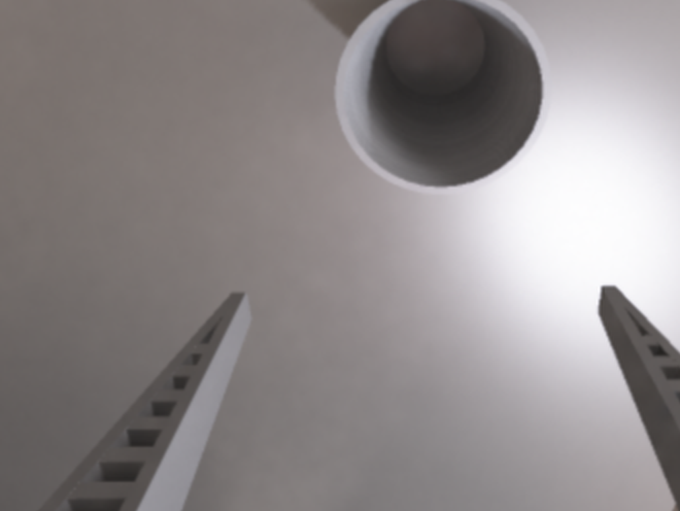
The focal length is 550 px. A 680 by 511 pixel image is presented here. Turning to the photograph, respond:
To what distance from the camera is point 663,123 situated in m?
0.255

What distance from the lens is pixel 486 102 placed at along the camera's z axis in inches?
9.00

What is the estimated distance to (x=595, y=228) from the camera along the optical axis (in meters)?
0.294

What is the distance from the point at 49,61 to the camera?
0.918ft

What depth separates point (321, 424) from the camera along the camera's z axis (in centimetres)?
40.5

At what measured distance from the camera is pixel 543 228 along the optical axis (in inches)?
11.75

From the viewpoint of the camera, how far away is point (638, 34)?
23.3 cm

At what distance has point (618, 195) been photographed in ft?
0.923

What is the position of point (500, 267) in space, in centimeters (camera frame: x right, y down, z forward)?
(9.6, 0.5, 31.6)

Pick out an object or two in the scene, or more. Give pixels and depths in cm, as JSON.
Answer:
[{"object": "cup", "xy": [443, 90], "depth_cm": 25.7}]
